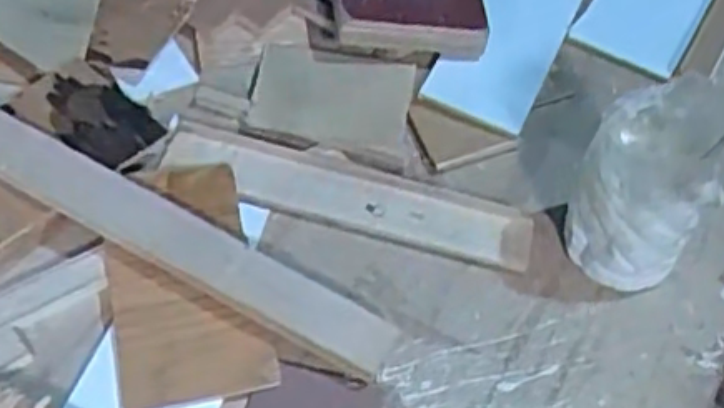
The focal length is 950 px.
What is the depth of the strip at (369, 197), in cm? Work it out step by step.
Endpoints: (167, 148), (532, 244)
True size: about 20.7 cm
Size in the image = sqrt((532 - 167)^2 + (244 - 148)^2) = 377 px
Distance = focal length * true size / size in the image = 950 * 20.7 / 377 = 52.2 cm
